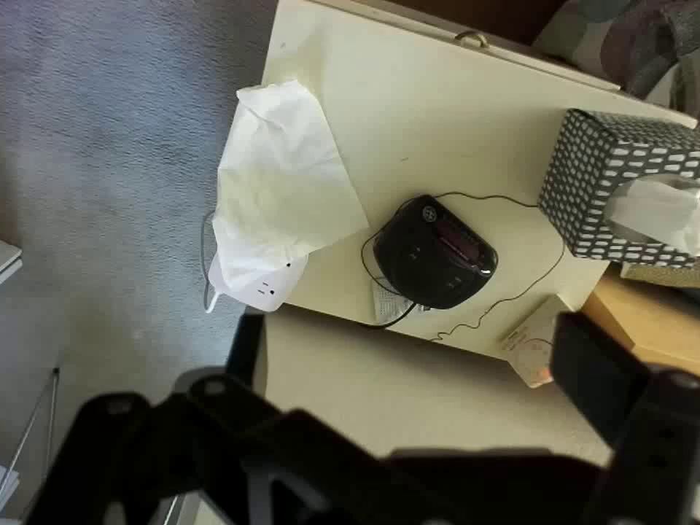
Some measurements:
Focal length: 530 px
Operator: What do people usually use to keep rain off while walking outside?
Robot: An umbrella
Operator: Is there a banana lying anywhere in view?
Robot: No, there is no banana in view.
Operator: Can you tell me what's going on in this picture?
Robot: A gripper is over a cream-colored piece of furniture holding a black device with outlets, a crumpled white sheet, a patterned box and some cords, with carpet alongside.
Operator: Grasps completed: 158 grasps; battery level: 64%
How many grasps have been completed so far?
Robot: 158 grasps
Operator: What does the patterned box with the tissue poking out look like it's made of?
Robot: It looks like it's made of thin cardboard.
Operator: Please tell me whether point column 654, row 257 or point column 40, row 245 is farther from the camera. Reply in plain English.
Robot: I'd go with point column 40, row 245.
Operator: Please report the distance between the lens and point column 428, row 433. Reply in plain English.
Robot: Approximately 61.9 cm.
